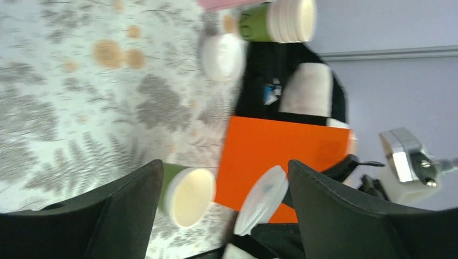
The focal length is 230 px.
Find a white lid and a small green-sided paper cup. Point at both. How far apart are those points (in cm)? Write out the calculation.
White lid: pixel (223, 56), depth ≈ 45.6 cm
Small green-sided paper cup: pixel (253, 22), depth ≈ 49.2 cm
Offset in the image plane ≈ 10.6 cm
Depth offset = 49.2 − 45.6 = 3.6 cm
Straight-line distance = √(offset in the image plane² + depth offset²) = √(10.6² + 3.6²) = 11.2 cm
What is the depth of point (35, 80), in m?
0.257
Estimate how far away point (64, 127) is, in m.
0.286
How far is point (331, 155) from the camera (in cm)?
42.3
